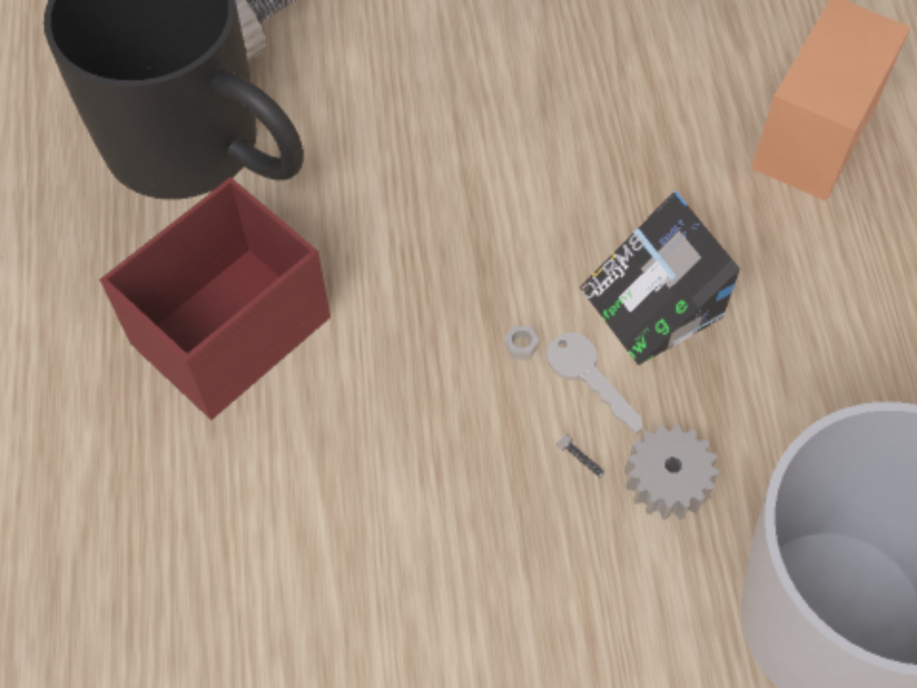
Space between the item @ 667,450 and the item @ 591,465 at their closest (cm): 0.8
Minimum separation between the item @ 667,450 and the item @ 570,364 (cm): 0.5
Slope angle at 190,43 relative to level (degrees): 87
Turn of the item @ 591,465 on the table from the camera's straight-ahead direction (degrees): 45
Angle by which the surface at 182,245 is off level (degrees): 90
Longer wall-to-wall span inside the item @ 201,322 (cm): 6.3
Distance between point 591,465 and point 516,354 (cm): 5.8
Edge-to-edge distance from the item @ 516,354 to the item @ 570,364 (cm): 0.4
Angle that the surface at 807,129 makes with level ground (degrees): 90
